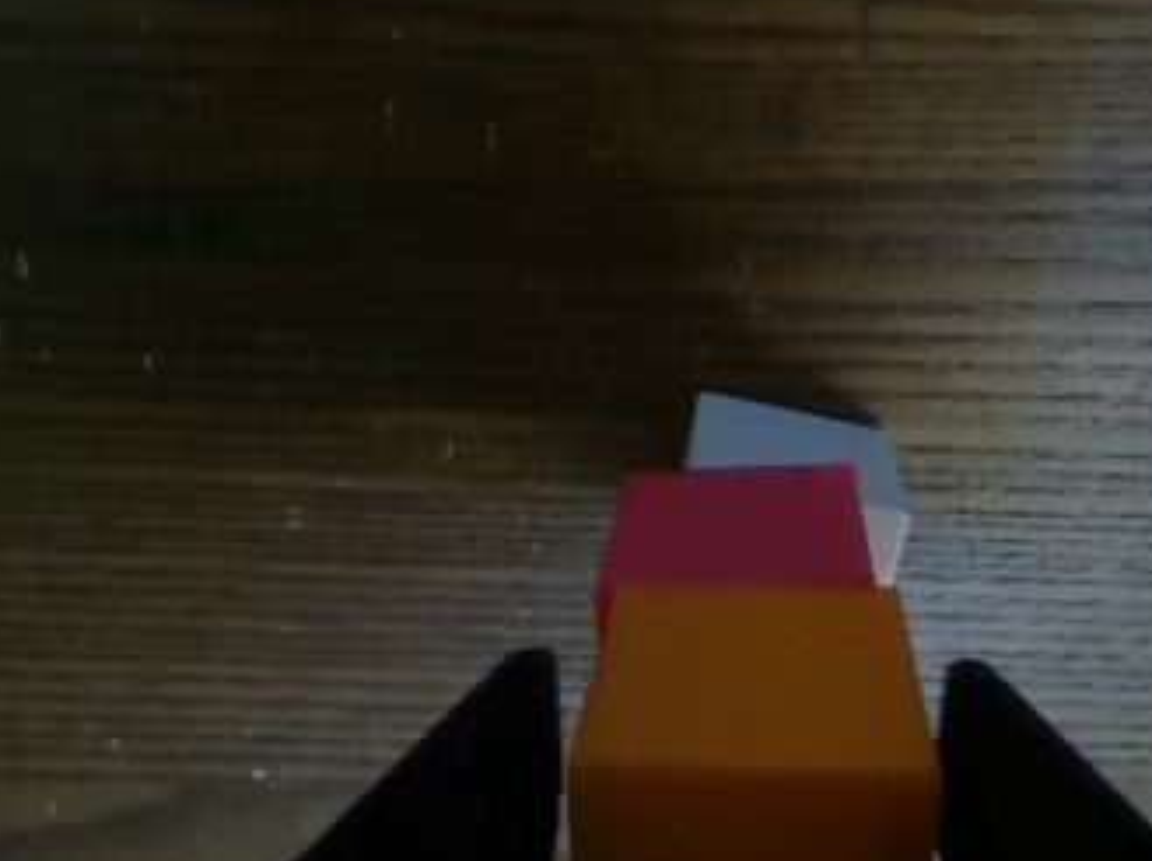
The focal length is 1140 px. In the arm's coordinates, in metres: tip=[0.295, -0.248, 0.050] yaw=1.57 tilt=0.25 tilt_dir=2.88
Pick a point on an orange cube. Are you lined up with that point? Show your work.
Orange cube: pixel (754, 750)
Going straight down, the gripper lands at: (734, 727)
Gap right in the image: about 0.001 m
Gap up in the image: about 0.009 m (measured parallel to the ground, though from here the point appears below the landing spot)
Image right, in the arm's axes = (cos(yaw), sin(yaw)) = (cos(1.57), sin(1.57)) = (0.001, 1.000)
Image up, in the arm's axes = (-sin(yaw), cos(yaw)) = (-1.000, 0.001)
Move = gap right * image right + gap up * image up = 0.001 * (0.001, 1.000) + 0.009 * (-1.000, 0.001) = (-0.009, 0.001) m
Target = tip + move = (0.295, -0.248) + (-0.009, 0.001) = (0.286, -0.247) m
Distance to move = sqrt((-0.009)^2 + 0.001^2) = 0.009 m
Lined up (within 0.02 m)? 0.009 < 0.02, so yes
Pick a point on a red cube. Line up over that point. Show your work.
Red cube: pixel (737, 533)
Going straight down, the gripper lands at: (734, 727)
Gap right in the image: about 0.000 m
Gap up in the image: about 0.010 m
Image right, in the arm's axes = (cos(yaw), sin(yaw)) = (cos(1.57), sin(1.57)) = (0.001, 1.000)
Image up, in the arm's axes = (-sin(yaw), cos(yaw)) = (-1.000, 0.001)
Move = gap right * image right + gap up * image up = 0.000 * (0.001, 1.000) + 0.010 * (-1.000, 0.001) = (-0.010, 0.000) m
Target = tip + move = (0.295, -0.248) + (-0.010, 0.000) = (0.285, -0.248) m
Distance to move = sqrt((-0.010)^2 + 0.000^2) = 0.010 m
Lined up before moving (within 0.02 m)? 0.010 < 0.02, so yes
